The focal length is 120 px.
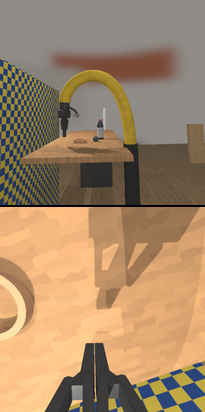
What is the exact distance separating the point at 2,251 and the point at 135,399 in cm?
22.0

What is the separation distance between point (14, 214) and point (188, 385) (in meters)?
0.547

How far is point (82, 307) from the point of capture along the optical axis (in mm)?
191

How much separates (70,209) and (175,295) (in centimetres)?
20.0

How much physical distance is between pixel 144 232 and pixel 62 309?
0.533 ft

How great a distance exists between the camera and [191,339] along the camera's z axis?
23.0 cm

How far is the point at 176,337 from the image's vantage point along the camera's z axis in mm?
225

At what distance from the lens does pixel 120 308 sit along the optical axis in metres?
0.198

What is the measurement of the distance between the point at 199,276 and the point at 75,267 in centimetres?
19.4

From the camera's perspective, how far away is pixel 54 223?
157 millimetres

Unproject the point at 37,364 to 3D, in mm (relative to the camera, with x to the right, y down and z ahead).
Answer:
(-115, 97, 208)

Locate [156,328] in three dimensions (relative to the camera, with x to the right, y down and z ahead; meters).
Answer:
(0.093, 0.033, 0.216)

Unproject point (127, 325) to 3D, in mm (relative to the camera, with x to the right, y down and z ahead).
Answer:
(41, 27, 208)

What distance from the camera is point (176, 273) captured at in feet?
0.636

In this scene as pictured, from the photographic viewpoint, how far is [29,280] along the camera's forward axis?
0.561 feet

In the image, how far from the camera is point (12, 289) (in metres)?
0.150

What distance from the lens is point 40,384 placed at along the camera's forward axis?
220 mm
